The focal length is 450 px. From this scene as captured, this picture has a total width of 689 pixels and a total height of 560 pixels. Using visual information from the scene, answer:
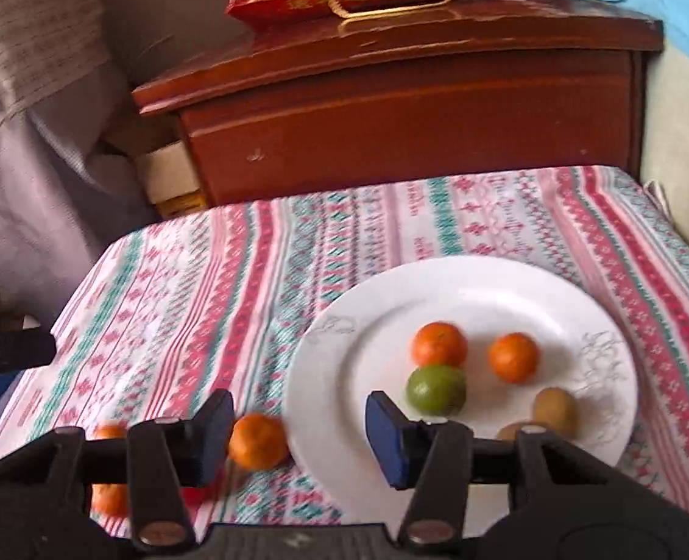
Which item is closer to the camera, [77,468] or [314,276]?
[77,468]

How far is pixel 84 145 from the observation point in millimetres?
510

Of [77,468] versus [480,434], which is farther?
[480,434]

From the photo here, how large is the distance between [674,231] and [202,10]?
2.575 ft

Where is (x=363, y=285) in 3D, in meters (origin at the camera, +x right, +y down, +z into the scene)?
(0.013, 0.004, 0.320)

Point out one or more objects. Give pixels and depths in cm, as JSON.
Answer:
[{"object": "white plate", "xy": [485, 286], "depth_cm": 30.4}, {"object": "dark wooden cabinet", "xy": [412, 109], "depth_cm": 37.7}, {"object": "green fruit", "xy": [435, 388], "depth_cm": 22.4}]

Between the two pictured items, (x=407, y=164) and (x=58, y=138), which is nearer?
(x=407, y=164)

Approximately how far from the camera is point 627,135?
0.367 metres

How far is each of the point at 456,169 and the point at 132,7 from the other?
2.242ft

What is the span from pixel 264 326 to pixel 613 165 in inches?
14.48

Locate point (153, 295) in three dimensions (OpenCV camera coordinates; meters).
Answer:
(-0.175, 0.014, 0.392)

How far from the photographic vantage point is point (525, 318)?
0.281 m

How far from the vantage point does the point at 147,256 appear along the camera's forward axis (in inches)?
17.23

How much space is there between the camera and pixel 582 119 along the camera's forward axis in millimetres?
364

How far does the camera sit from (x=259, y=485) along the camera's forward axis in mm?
227

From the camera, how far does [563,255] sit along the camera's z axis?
32.7 cm

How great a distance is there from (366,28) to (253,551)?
0.376m

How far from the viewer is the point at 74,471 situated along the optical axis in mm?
64
